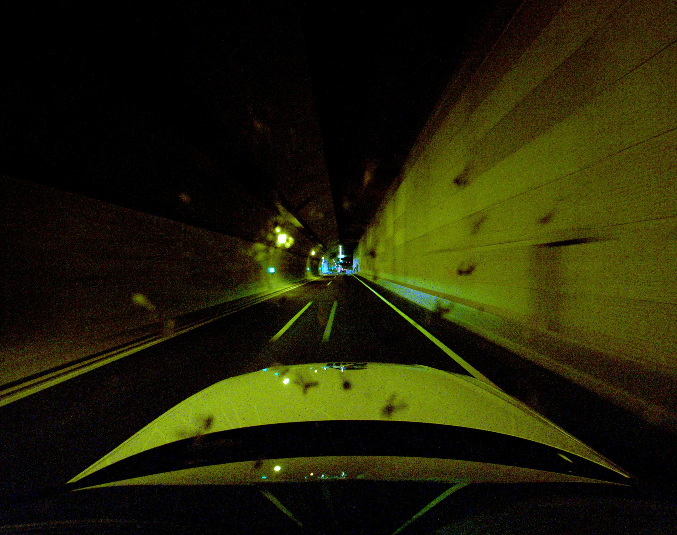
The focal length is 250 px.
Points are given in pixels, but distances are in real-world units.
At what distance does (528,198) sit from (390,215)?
16366 mm

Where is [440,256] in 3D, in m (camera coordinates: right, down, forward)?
(3.88, -0.35, 10.09)

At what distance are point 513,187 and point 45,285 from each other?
966 centimetres

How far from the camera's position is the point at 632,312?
132 inches

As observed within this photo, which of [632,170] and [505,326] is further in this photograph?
[505,326]

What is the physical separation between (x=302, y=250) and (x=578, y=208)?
28.1 m

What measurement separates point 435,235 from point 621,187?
7.10 m

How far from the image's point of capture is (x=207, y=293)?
1005 cm

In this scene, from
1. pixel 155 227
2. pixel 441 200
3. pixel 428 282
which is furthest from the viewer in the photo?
pixel 428 282

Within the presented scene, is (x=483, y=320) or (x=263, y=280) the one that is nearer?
(x=483, y=320)

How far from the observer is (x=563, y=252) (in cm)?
470

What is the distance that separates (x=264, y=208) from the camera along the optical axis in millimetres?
13823

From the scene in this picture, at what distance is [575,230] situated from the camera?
4.17 m

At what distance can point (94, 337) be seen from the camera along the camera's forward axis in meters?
5.33

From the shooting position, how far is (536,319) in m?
5.04

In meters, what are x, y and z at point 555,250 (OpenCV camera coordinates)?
(4.09, -0.29, 4.89)

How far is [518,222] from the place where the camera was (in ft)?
18.3

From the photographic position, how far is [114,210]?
597 cm

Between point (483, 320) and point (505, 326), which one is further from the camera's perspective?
point (483, 320)

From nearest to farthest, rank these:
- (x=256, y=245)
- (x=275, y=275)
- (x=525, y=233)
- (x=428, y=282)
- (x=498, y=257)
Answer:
(x=525, y=233), (x=498, y=257), (x=428, y=282), (x=256, y=245), (x=275, y=275)

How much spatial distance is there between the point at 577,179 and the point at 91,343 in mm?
9457

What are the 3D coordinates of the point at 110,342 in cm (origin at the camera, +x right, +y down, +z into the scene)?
(-477, 154, 519)

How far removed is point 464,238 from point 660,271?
5.11 metres
